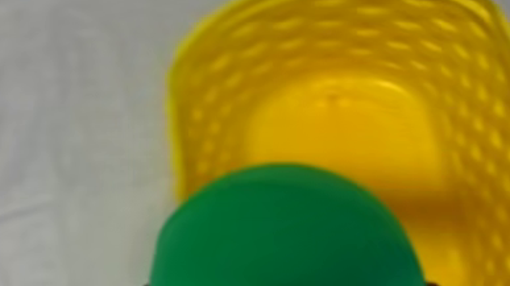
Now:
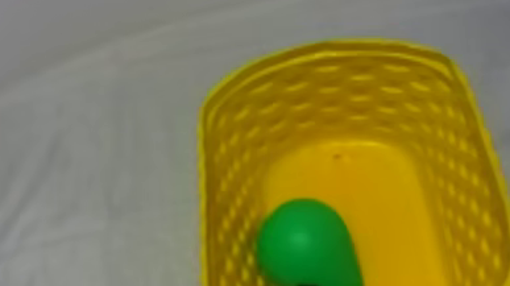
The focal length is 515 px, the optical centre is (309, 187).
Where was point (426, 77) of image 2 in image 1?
[455, 16]
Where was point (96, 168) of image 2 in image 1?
[38, 121]
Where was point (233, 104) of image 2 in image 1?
[209, 54]
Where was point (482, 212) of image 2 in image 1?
out of view
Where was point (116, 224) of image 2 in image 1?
[69, 194]
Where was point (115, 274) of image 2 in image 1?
[76, 259]
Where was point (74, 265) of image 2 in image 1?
[27, 249]
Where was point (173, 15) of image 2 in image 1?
out of view
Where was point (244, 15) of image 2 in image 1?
out of view
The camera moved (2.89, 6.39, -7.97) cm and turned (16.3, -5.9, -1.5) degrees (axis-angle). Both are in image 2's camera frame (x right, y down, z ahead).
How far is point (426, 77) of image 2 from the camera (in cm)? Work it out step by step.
In image 1: (455, 16)
Lens distortion: too large to triangulate
Depth ≈ 35.9 cm
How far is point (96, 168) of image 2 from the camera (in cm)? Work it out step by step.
In image 1: (38, 121)
Lens distortion: too large to triangulate
Depth ≈ 43.9 cm
